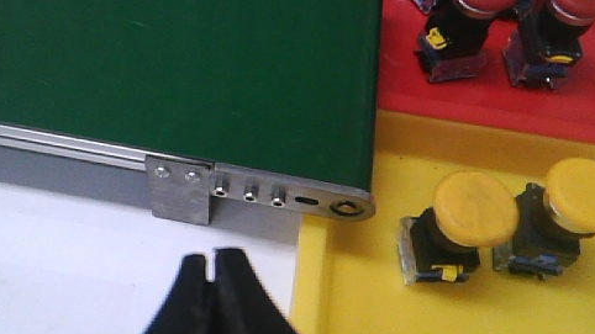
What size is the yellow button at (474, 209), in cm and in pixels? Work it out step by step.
Actual size: about 3.7 cm
Endpoints: (433, 209), (517, 209)
Apparent size = 517 - 433 = 84 px
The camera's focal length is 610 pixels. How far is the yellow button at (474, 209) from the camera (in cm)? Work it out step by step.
Distance = focal length * actual size / apparent size = 610 * 3.7 / 84 = 26.9 cm
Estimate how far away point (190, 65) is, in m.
0.33
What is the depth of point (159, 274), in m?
0.34
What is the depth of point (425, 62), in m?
0.41
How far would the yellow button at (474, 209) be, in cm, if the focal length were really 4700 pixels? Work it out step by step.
Distance = focal length * actual size / apparent size = 4700 * 3.7 / 84 = 207.0 cm
